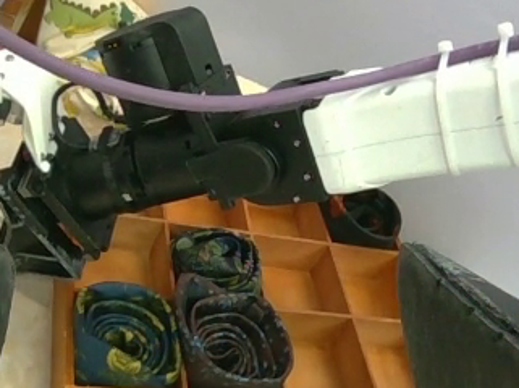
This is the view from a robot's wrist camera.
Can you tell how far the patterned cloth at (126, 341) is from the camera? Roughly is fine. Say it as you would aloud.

Fifty-three centimetres.

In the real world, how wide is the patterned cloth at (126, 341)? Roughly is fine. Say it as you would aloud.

Eight centimetres.

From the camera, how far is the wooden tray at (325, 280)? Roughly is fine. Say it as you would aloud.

Sixty-six centimetres.

